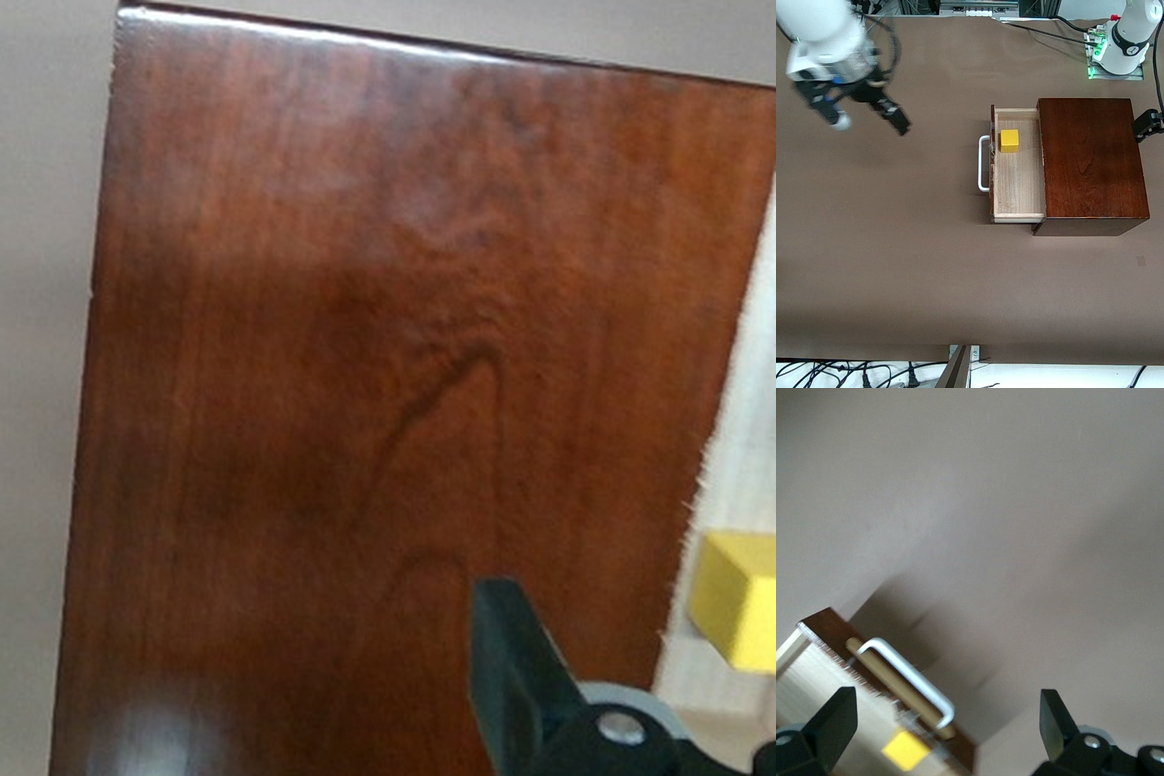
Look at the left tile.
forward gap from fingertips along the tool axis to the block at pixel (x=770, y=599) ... 24.6 centimetres
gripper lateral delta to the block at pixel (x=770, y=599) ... Right 25.0 centimetres
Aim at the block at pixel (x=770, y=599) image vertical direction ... Down
